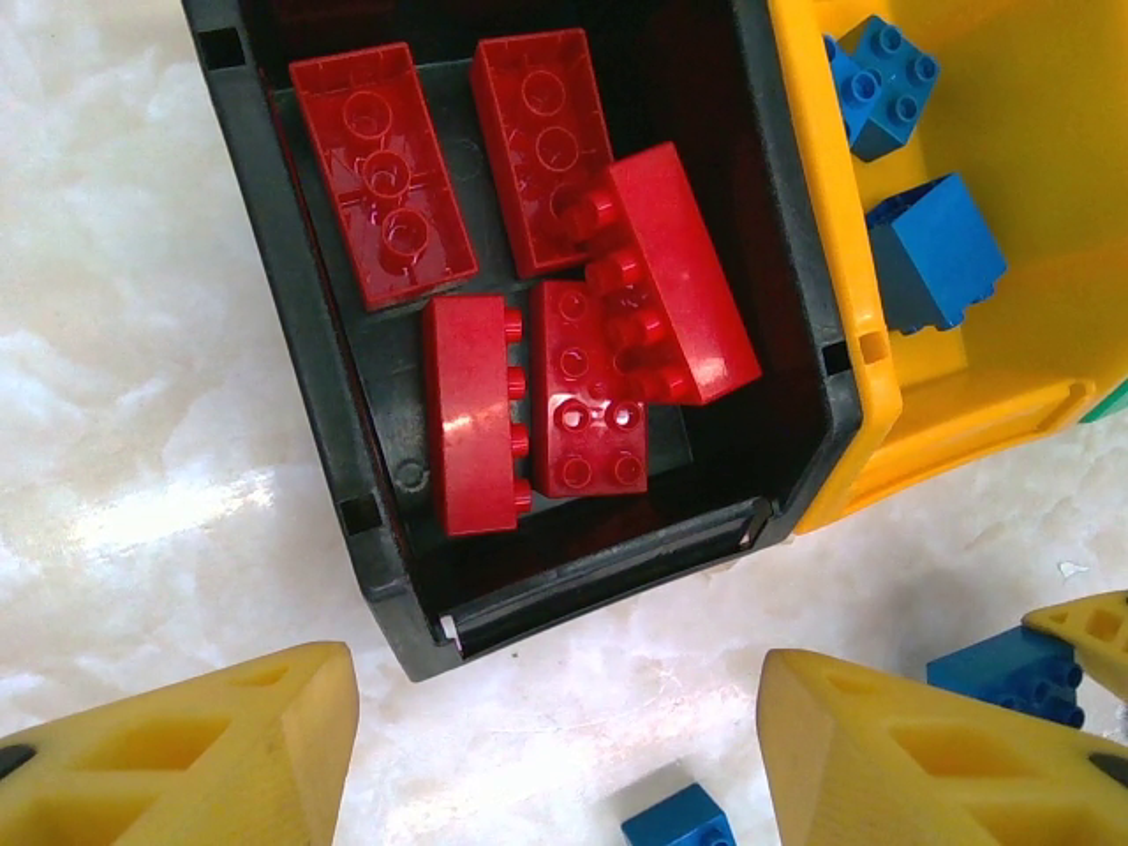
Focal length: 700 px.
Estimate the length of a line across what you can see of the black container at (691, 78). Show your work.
Physical size ~ 11.8 cm
Edges: (290, 344), (804, 188)
Size in pixels = sqrt((804 - 290)**2 + (344 - 188)**2) = 537 px
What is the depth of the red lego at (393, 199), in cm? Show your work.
Physical size ~ 6.5 cm
Edges: (346, 53), (424, 293)
Size in pixels = sqrt((424 - 346)**2 + (293 - 53)**2) = 252 px
Distance from the camera = focal length * physical size / size in pixels = 700 * 6.5 / 252 = 18.1 cm
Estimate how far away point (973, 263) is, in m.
0.226
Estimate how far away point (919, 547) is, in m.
0.267
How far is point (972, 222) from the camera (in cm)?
22.5
